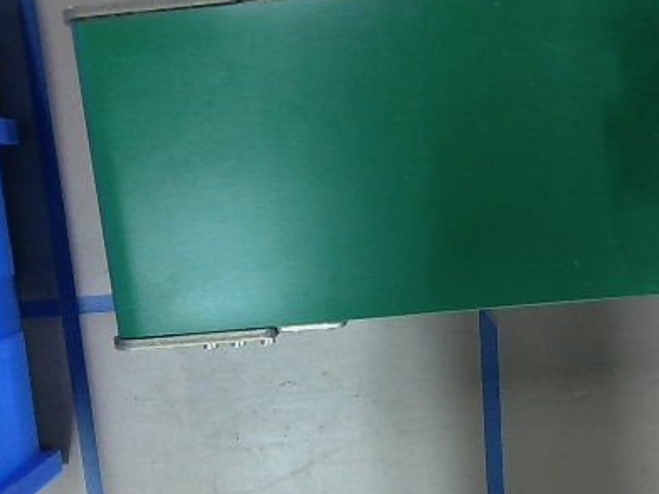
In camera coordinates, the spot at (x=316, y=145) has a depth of 37.0cm.
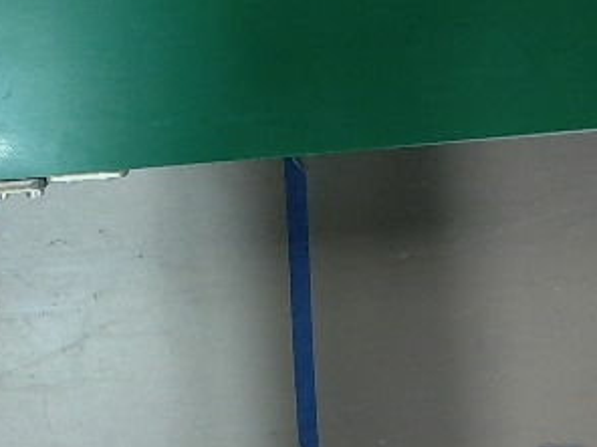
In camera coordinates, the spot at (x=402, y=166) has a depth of 45.9cm.
